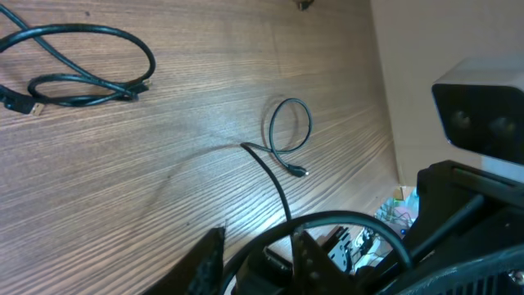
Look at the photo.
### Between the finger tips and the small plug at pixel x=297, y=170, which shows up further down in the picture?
the finger tips

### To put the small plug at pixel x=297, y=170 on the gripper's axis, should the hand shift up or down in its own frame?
down

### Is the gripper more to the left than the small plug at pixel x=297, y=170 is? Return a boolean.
true

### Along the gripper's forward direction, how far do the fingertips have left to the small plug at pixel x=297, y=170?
roughly 0.358 m

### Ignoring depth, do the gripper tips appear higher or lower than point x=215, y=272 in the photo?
higher

